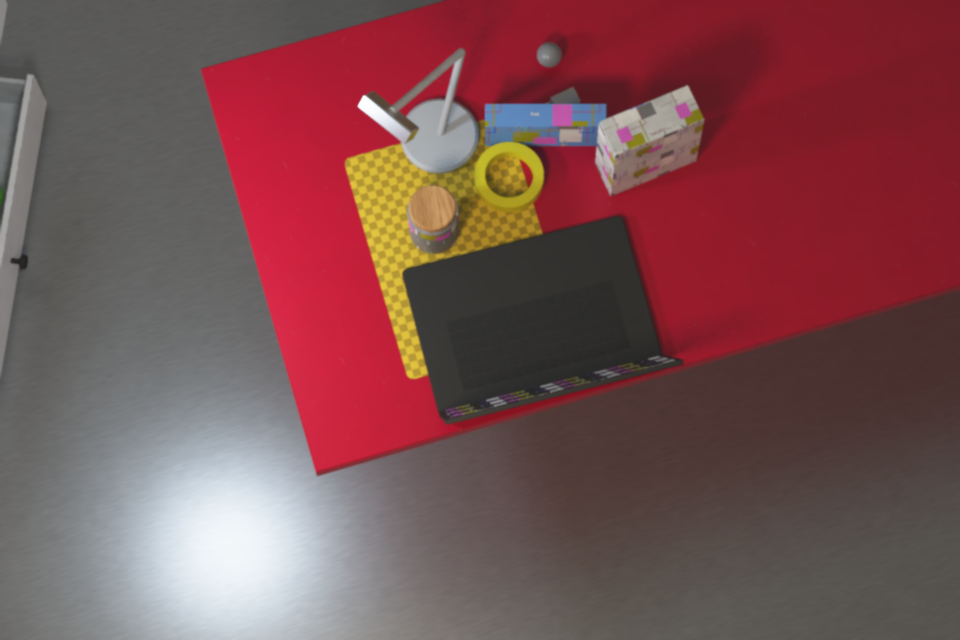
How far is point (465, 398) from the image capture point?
13.480 feet

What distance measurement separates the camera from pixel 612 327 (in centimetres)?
413.7

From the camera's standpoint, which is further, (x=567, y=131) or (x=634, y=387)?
(x=634, y=387)

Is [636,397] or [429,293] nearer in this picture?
[429,293]

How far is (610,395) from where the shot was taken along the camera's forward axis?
4.88 metres

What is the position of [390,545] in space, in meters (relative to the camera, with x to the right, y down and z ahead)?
(-0.160, 0.403, 4.813)

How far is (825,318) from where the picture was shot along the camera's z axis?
415.1 centimetres

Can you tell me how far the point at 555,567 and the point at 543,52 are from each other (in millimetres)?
1030

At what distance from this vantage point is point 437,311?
13.607ft

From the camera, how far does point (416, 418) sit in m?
4.11

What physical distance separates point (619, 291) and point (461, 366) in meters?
0.27

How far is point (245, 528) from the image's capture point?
15.827 feet

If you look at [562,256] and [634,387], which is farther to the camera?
[634,387]

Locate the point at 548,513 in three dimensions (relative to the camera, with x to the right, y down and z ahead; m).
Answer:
(0.123, 0.347, 4.825)

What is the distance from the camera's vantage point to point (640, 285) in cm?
415.5

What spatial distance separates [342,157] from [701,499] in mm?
1033

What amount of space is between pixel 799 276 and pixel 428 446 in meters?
0.95
